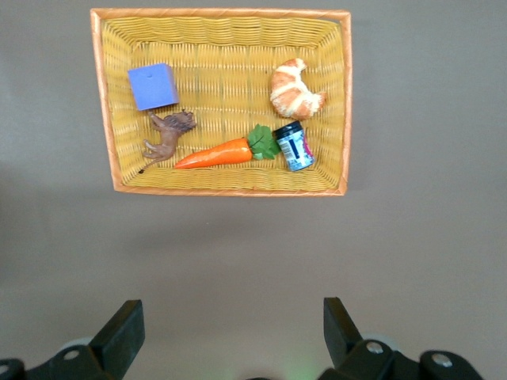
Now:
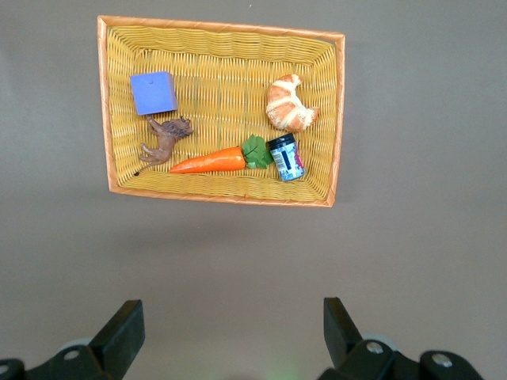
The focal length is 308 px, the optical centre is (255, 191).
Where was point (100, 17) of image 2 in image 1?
[93, 10]
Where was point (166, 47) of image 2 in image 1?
[164, 38]
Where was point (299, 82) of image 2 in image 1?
[304, 67]
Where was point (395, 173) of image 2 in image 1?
[409, 157]
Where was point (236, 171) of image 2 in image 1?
[243, 163]
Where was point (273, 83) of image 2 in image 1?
[277, 69]
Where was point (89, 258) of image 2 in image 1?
[99, 259]
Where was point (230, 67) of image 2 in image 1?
[231, 55]
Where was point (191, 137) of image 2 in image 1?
[194, 130]
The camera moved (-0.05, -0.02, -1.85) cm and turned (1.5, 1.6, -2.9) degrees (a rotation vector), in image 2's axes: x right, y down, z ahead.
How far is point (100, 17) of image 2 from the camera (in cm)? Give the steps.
Match in image 1: (93, 10)
Lens distortion: small
With the camera's turn undone = (93, 10) rotated by (-1.5, -1.6, 2.9) degrees = (94, 10)
Disparity in y = 10 - 17 = -7 px, too small to triangulate
Depth ≈ 46.4 cm
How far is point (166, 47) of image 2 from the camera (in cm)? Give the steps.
Match in image 1: (164, 38)
Lens distortion: small
With the camera's turn undone = (164, 38) rotated by (-1.5, -1.6, 2.9) degrees = (163, 42)
Disparity in y = 42 - 47 = -5 px, too small to triangulate
Depth ≈ 52.5 cm
